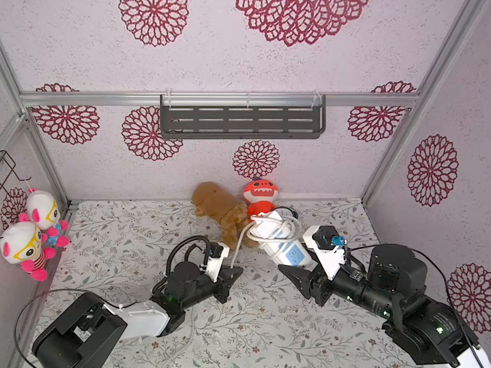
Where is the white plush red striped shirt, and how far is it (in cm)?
(21, 243), 86.0 cm
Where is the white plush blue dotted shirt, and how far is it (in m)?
(43, 212), 0.960 m
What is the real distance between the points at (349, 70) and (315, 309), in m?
0.699
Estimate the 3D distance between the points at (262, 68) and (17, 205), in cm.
83.3
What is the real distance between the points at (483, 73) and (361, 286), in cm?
67.9
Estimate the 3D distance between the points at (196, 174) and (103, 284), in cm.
51.6
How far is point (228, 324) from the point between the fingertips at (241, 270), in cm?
18.4
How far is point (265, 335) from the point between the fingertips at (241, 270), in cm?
21.3
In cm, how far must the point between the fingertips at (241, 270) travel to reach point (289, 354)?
27.0
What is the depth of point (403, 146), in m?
1.060
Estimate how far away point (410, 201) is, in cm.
102.6
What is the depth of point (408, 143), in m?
1.042
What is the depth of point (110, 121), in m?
1.020
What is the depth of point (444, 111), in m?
0.883
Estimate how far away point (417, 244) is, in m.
0.992
